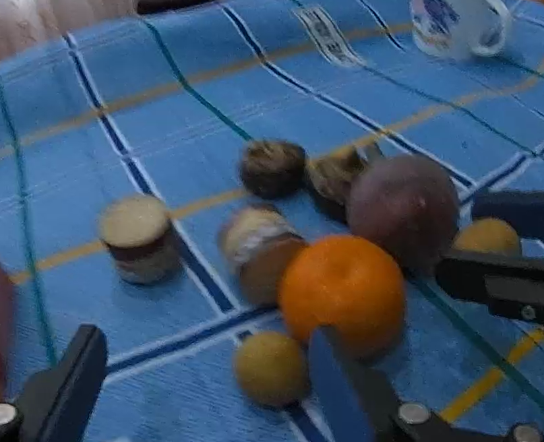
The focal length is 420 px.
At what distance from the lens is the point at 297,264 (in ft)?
0.487

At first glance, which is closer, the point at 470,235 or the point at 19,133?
the point at 470,235

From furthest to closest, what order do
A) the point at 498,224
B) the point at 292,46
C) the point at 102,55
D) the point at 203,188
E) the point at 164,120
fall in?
1. the point at 292,46
2. the point at 102,55
3. the point at 164,120
4. the point at 203,188
5. the point at 498,224

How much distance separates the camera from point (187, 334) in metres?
0.161

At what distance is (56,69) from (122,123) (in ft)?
0.311

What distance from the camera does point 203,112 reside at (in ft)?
0.997

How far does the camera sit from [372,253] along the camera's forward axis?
0.477 feet

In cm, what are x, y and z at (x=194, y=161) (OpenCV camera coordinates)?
(-4.9, -3.8, 25.6)

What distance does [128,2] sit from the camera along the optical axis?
2096 mm

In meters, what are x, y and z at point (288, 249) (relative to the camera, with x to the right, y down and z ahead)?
(0.006, 0.011, 0.158)

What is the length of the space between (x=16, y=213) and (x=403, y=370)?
241mm

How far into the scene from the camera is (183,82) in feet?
1.114

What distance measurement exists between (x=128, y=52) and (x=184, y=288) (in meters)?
0.252

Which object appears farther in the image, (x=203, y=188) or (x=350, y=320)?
(x=203, y=188)

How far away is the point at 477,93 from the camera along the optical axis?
1.018ft

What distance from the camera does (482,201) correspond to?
0.475 feet

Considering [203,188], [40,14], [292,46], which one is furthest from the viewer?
[40,14]

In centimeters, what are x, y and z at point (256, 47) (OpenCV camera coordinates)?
(-1.1, -16.2, 36.2)

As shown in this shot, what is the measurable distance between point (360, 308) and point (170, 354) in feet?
0.250

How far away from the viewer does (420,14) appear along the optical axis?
0.365 metres

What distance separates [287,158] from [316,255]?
8.8 centimetres

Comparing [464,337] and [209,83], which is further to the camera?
[209,83]

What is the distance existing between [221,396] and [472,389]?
0.095 metres
